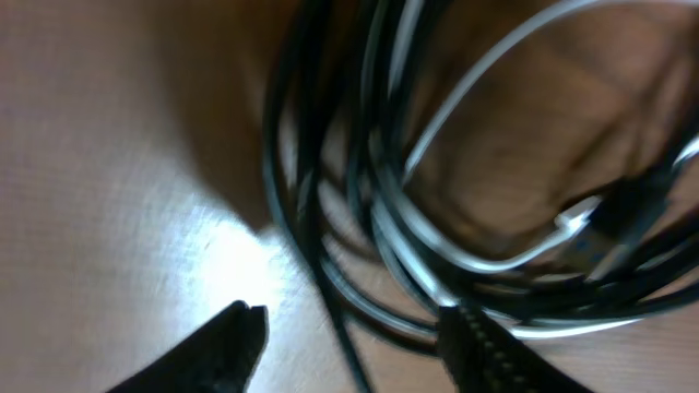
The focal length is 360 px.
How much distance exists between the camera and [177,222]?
0.104 metres

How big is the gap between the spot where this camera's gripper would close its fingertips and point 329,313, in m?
0.036

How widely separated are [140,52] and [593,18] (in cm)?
11.7

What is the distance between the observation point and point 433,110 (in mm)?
101

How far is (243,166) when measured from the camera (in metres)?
0.100

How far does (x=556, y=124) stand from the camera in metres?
0.109

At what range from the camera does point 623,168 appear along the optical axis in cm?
12.1

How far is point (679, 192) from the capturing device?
0.424 feet

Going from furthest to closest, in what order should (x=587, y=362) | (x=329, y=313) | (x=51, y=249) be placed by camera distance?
(x=587, y=362) > (x=329, y=313) > (x=51, y=249)

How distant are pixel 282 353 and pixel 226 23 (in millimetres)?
114

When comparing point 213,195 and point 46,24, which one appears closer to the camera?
point 46,24

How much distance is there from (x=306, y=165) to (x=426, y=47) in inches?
1.79

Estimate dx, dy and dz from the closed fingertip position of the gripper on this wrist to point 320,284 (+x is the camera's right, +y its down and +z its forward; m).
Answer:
(-0.010, -0.004, 0.027)

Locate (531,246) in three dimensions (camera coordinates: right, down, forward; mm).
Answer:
(66, 18, 130)

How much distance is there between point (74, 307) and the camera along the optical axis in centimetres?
11.2

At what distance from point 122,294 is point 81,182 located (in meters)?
0.039

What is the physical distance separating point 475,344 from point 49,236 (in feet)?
0.386

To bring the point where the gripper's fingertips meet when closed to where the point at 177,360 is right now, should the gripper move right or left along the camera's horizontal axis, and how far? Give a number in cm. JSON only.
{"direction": "left", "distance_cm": 3.1}

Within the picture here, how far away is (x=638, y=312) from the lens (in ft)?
0.468

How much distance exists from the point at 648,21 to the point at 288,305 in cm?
13.9

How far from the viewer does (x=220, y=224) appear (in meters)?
0.107

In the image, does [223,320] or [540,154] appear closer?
[223,320]

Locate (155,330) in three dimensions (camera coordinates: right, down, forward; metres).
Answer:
(-0.068, 0.046, 0.121)

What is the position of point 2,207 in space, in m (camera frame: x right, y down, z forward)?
(-0.094, 0.003, 0.094)

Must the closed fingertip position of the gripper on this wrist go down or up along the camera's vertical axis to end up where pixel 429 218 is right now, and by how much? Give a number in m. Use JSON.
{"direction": "up", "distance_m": 0.026}

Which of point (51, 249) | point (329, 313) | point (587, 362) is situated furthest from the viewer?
point (587, 362)
